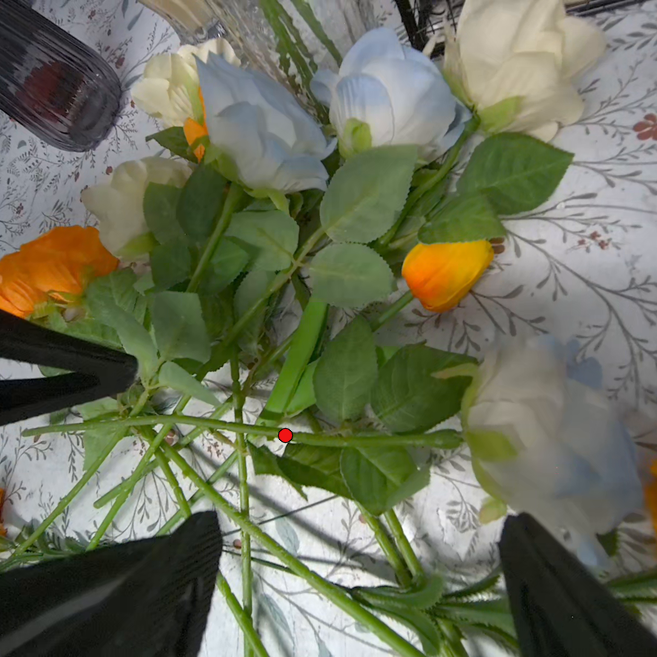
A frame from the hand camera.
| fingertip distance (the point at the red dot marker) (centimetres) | 10 |
